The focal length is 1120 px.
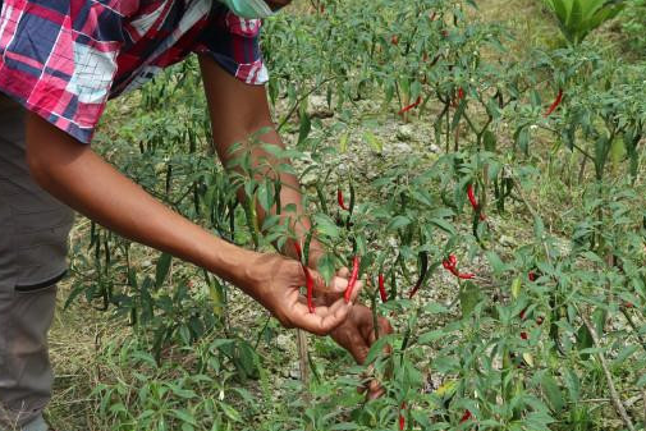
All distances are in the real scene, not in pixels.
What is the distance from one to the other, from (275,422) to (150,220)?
1.14 ft

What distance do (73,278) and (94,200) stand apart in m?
1.52

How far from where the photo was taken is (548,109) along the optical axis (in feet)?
9.39

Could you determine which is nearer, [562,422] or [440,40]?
[562,422]

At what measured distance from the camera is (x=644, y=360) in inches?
59.4

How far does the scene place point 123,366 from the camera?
2589mm

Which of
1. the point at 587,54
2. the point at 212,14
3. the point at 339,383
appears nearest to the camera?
the point at 339,383

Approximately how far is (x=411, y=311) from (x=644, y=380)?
0.82 metres

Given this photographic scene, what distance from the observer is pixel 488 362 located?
1.46m

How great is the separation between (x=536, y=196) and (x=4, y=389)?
1.70 meters

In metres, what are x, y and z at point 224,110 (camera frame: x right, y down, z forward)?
(-0.18, -0.20, 2.07)

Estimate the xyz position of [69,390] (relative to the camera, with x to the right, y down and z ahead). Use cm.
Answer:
(-61, 42, 266)

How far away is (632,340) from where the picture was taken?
6.46 ft

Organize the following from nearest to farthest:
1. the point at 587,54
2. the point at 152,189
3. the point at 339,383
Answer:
the point at 339,383 → the point at 152,189 → the point at 587,54

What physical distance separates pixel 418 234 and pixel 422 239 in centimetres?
2

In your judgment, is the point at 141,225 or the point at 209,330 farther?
the point at 209,330

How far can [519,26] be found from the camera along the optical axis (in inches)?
191

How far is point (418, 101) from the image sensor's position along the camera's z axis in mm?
2587

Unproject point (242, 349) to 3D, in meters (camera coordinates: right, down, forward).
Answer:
(-0.14, 0.23, 1.87)

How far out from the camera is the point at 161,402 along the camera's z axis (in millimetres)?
1628

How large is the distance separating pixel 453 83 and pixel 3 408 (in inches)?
50.2

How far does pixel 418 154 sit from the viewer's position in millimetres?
3551

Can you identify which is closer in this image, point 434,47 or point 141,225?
point 141,225
